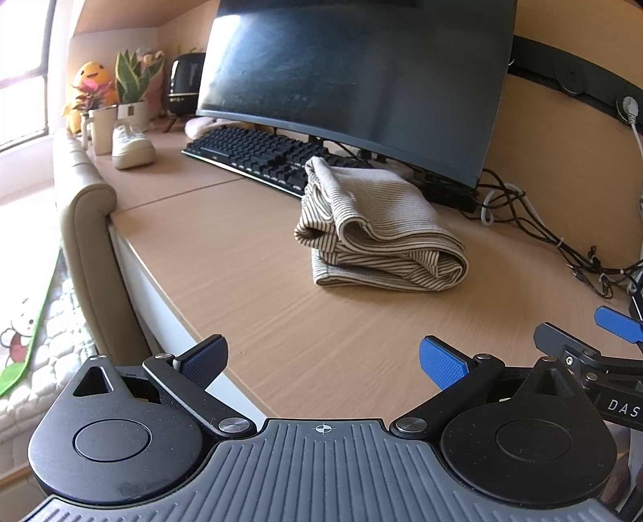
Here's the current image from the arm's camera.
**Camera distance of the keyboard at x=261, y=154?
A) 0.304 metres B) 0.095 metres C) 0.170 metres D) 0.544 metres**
D)

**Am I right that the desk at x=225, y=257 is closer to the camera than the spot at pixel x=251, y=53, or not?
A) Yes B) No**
A)

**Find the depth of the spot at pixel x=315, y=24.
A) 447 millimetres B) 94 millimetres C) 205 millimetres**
A)

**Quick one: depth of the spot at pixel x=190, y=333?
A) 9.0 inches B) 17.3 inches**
A)

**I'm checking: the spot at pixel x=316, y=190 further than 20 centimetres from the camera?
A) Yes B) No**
A)

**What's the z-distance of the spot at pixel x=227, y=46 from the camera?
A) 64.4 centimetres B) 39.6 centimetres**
A)

